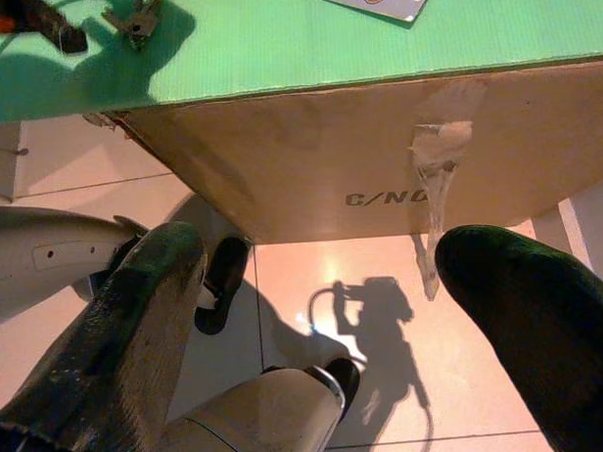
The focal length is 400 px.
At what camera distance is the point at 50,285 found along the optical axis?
33.1cm

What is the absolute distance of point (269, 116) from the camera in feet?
1.03

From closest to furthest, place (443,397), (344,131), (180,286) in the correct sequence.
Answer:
(180,286)
(344,131)
(443,397)

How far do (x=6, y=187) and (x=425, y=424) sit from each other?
99.8cm

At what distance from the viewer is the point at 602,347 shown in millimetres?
59

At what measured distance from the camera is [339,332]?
701 mm

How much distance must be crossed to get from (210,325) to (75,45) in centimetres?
57.8

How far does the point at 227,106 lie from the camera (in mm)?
296

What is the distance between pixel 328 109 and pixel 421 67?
7.6 centimetres

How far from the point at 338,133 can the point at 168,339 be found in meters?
0.29

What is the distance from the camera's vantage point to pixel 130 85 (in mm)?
293

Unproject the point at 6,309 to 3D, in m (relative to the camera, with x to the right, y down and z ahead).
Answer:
(-0.229, 0.065, 0.302)

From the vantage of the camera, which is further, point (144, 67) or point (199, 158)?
point (199, 158)

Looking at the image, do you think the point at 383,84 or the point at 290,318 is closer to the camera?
the point at 383,84

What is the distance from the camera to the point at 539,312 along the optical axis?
0.07m

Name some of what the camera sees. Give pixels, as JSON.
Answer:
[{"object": "cardboard box", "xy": [380, 175]}]

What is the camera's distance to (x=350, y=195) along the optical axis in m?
0.49

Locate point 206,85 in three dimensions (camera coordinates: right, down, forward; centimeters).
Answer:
(-7.1, -10.3, 28.6)
